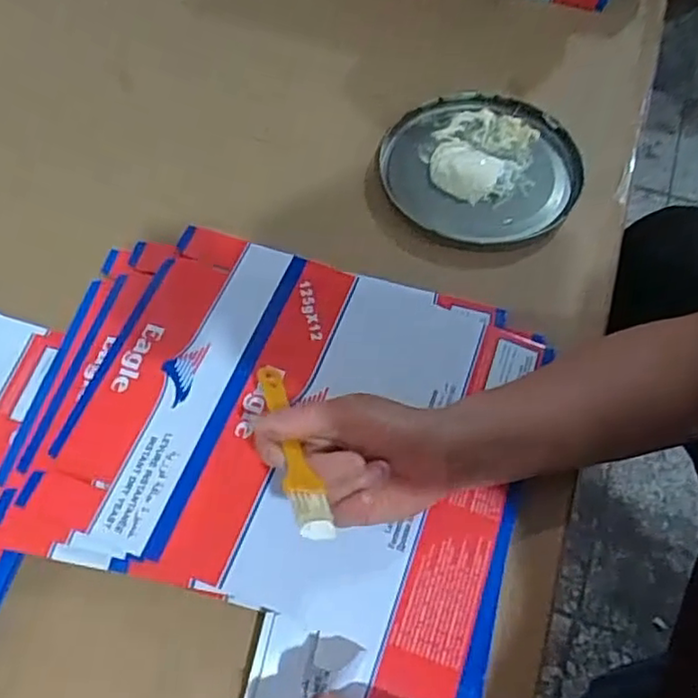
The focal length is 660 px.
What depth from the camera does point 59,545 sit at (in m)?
0.398

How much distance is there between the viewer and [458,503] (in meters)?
0.416

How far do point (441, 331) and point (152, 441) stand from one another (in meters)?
0.211

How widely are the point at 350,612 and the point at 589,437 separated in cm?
17.8

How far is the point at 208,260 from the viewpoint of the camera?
502mm

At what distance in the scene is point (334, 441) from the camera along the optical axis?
37.1cm

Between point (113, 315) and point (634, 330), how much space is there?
367 millimetres

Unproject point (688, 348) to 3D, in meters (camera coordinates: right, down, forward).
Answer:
(0.219, 0.000, 0.427)

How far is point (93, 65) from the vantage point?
2.159 feet

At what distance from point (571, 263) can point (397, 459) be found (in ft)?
0.815

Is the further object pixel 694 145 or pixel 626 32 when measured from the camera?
pixel 694 145

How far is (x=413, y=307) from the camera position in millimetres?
482

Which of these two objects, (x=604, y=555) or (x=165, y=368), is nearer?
(x=165, y=368)

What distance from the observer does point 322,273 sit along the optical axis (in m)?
0.491

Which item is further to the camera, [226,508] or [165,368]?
[165,368]

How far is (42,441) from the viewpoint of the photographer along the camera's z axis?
1.417ft

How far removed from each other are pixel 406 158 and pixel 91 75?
34.1 centimetres

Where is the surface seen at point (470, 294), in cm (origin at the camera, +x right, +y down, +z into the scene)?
(9.5, -4.2, 51.6)

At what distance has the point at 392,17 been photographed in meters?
0.726

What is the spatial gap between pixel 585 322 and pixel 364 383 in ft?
0.574

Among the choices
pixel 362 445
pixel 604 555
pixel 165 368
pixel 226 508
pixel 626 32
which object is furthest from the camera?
pixel 604 555

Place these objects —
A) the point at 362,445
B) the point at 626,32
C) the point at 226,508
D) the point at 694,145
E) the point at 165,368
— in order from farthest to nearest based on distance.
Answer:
1. the point at 694,145
2. the point at 626,32
3. the point at 165,368
4. the point at 226,508
5. the point at 362,445

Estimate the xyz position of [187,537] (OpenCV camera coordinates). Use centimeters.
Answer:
(-9.8, 11.4, 40.1)
